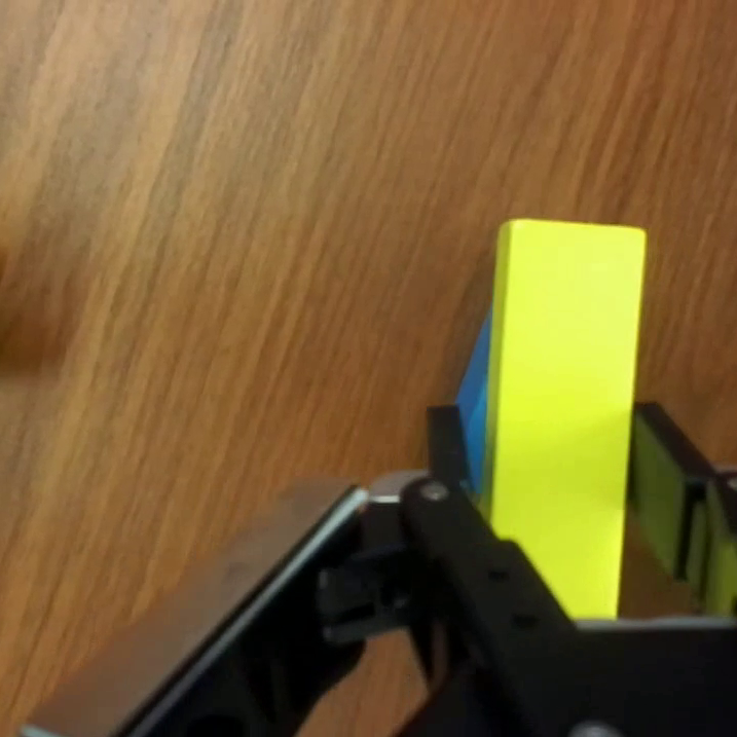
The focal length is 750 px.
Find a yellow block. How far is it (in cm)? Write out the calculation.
Position in the image: (570, 265)
Edges: (488, 413), (629, 424)
Apparent size = sqrt((629 - 488)^2 + (424 - 413)^2) = 141 px
Real size ≈ 2.9 cm
Distance = focal length * real size / apparent size = 750 * 2.9 / 141 = 15.4 cm
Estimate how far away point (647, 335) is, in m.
0.205
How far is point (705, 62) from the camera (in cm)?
19.9
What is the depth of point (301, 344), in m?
0.193
